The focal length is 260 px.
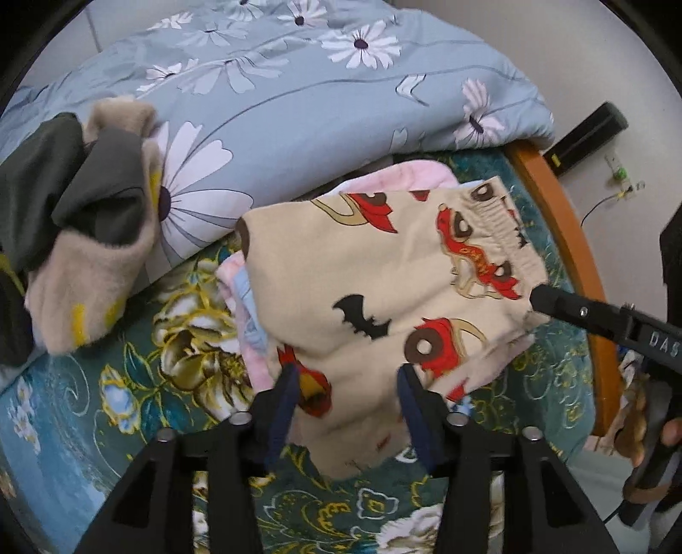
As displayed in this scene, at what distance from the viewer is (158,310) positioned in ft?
0.792

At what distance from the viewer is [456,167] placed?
1.154 ft

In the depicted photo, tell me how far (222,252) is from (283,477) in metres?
0.259

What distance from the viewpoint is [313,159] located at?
0.823ft

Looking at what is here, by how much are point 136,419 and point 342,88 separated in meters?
0.483

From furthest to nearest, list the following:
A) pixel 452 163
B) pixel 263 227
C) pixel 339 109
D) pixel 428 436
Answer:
1. pixel 452 163
2. pixel 339 109
3. pixel 263 227
4. pixel 428 436

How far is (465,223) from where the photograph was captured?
195mm

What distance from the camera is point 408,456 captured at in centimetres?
26.3

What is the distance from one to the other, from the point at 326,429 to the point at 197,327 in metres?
0.192

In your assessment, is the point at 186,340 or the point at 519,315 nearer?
the point at 519,315

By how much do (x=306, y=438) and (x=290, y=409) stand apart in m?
0.052

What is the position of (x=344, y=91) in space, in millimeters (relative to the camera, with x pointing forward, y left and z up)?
(262, 2, 257)

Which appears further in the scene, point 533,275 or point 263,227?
point 533,275

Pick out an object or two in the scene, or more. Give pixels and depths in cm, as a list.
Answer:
- grey-blue daisy quilt (277, 85): 25.9 cm

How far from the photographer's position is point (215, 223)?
243 millimetres

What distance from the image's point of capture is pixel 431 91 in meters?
0.266

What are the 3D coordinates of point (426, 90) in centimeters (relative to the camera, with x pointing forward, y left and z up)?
(26.5, -10.8, 27.5)

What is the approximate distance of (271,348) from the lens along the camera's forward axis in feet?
0.460
